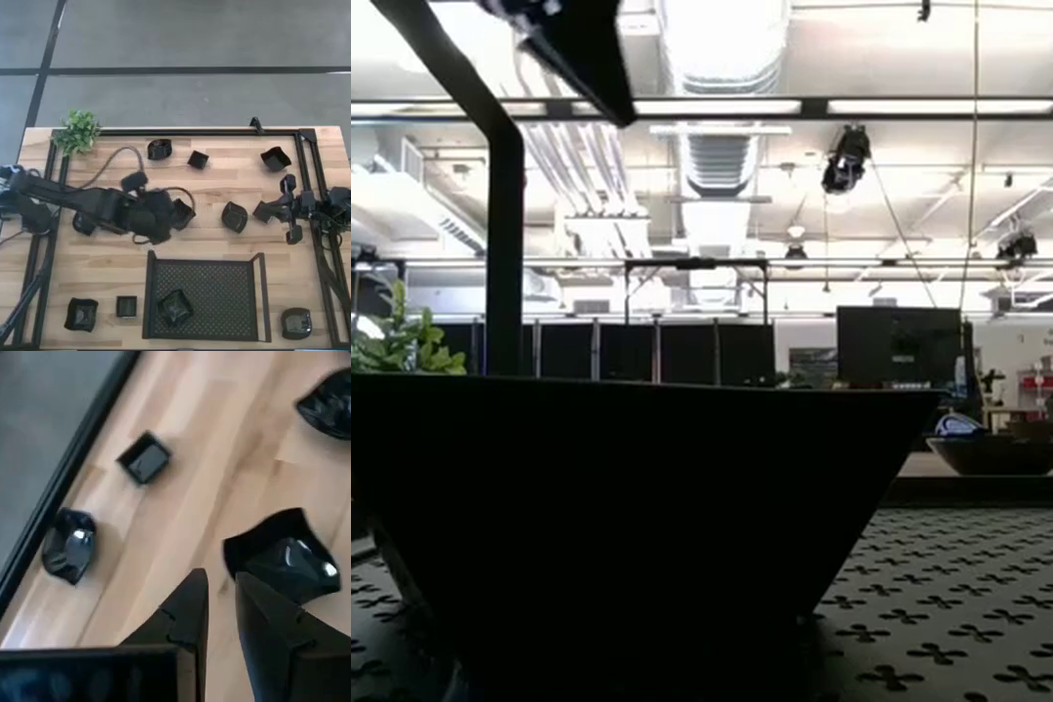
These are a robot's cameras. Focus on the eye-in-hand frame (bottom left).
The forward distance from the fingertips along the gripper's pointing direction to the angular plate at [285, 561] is 189 mm.
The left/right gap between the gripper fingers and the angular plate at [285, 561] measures 79 mm to the right.
